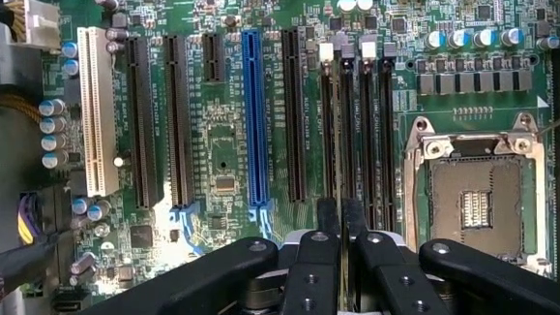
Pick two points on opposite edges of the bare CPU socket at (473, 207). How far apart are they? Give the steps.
Physical size ≈ 4.8 cm
Edge pixels: (433, 208), (521, 206)
Apparent size = sqrt((521 - 433)^2 + (208 - 206)^2) = 88 px
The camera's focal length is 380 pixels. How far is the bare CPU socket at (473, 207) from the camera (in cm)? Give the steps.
Depth = focal length * physical size / apparent size = 380 * 4.8 / 88 = 20.7 cm
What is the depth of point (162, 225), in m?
0.208
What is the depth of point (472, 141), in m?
0.204
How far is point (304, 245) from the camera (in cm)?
10.5
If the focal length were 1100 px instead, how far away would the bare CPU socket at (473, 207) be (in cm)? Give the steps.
Depth = focal length * physical size / apparent size = 1100 * 4.8 / 88 = 60.0 cm
